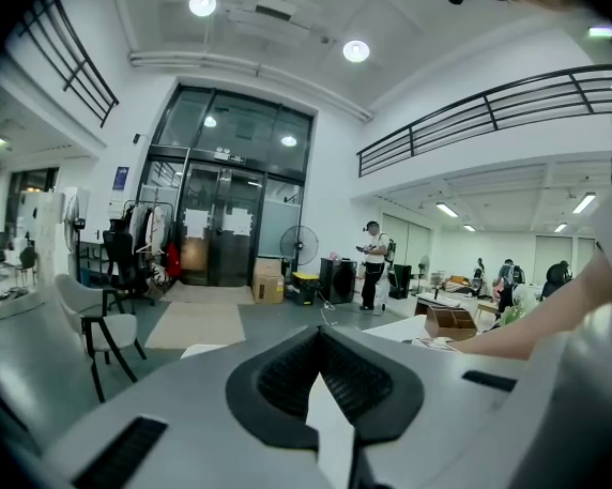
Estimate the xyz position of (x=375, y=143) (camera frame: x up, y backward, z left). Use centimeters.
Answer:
(287.6, -394.9, -191.0)

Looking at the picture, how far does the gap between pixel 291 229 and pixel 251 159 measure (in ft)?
6.725

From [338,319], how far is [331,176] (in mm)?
3675

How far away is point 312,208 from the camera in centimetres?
420.3

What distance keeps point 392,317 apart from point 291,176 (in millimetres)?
4213

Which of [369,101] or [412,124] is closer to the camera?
[412,124]

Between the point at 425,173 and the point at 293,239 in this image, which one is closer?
the point at 425,173

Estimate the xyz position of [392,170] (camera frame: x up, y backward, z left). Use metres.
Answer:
(1.734, -3.289, -1.972)

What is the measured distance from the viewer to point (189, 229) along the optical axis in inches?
133.44

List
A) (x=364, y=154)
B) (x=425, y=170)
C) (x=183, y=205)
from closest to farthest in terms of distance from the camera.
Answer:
(x=425, y=170) → (x=183, y=205) → (x=364, y=154)

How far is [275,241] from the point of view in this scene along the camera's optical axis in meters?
4.195

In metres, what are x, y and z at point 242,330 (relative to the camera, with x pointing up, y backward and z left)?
(-1.183, -2.043, 0.898)

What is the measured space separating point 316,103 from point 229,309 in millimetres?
5829

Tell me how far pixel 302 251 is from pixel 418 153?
11.757ft

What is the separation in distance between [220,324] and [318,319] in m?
1.567

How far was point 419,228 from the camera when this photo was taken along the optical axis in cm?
625.1

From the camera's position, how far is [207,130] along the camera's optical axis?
3.369 metres

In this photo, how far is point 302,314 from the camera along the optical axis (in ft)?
9.311

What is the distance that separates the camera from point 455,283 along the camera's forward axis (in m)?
5.611

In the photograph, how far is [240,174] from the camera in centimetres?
375.3

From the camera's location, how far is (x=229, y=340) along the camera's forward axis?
174.2 centimetres

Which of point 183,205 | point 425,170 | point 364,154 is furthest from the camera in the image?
point 364,154

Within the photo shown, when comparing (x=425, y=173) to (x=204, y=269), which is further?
(x=204, y=269)
